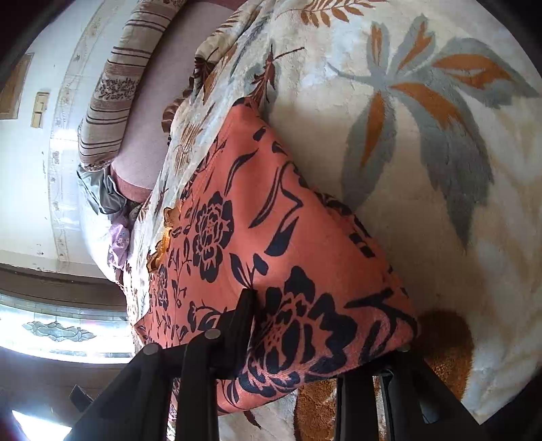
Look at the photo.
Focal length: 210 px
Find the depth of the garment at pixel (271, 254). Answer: The distance between the lens and the garment at pixel (271, 254) is 99 mm.
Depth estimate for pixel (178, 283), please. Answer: Along the camera's viewing axis, pixel (178, 283) is 219 mm out.
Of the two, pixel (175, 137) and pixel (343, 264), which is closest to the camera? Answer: From the camera's viewpoint, the closer of pixel (175, 137) and pixel (343, 264) is pixel (343, 264).
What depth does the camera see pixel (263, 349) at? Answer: From the lens, pixel (263, 349) is about 82 mm away.
